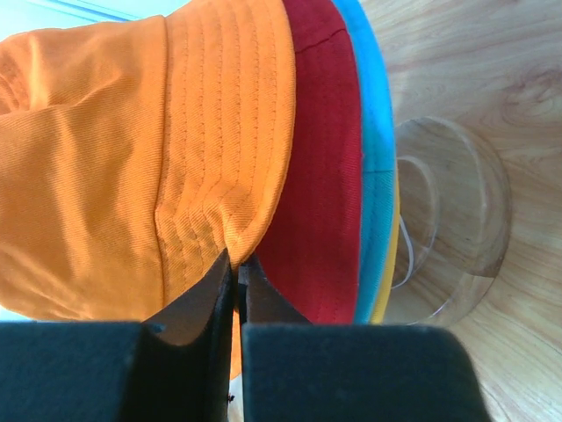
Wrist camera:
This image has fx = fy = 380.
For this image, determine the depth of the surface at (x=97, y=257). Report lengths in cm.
~14.5 cm.
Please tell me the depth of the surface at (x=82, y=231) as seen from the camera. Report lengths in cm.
~14.4 cm.
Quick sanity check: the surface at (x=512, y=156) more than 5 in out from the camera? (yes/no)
Yes.
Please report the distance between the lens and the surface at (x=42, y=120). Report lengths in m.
~0.140 m.
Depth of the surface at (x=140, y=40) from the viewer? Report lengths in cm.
~15.6 cm.
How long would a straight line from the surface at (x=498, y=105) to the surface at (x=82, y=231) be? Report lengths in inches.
~9.7 in.
